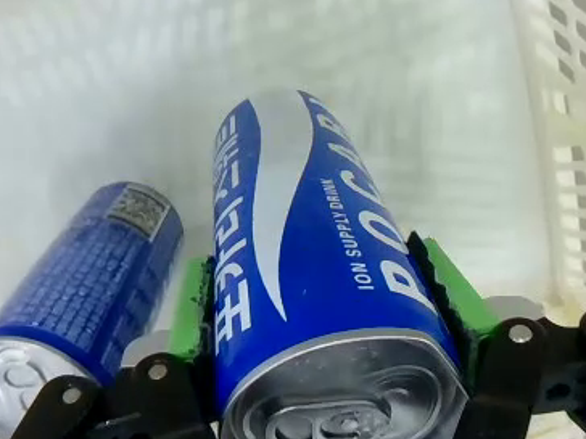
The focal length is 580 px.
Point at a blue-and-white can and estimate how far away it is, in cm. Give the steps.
Location: (308, 221)
Edge pixels: (213, 300), (416, 266)
Size in pixels = sqrt((416 - 213)^2 + (300 - 266)^2) = 206 px
Real size: about 4.6 cm
Depth = focal length * real size / size in pixels = 580 * 4.6 / 206 = 13.0 cm
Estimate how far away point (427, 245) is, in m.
0.145
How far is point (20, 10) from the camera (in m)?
0.247
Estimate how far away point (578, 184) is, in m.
0.245
